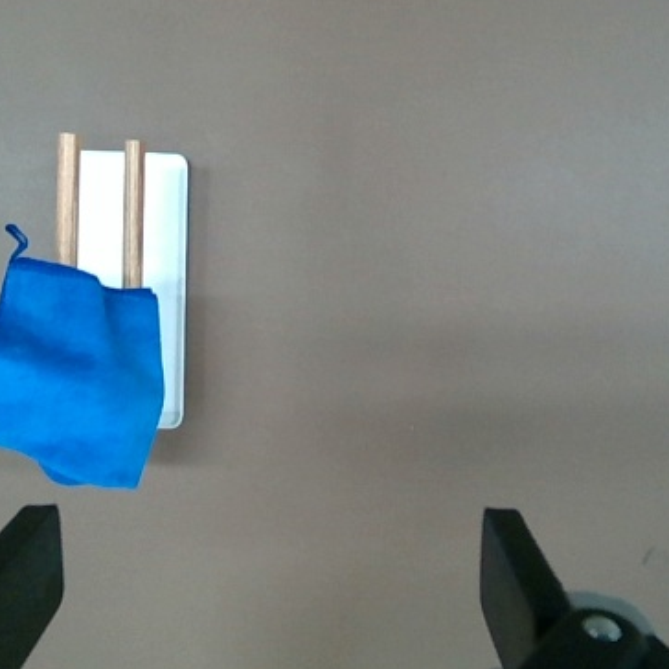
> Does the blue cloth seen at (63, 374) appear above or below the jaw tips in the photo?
above
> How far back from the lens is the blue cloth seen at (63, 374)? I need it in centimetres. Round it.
47cm
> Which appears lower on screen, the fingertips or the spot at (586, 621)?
the spot at (586, 621)
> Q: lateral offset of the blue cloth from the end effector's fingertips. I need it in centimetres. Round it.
left by 16cm
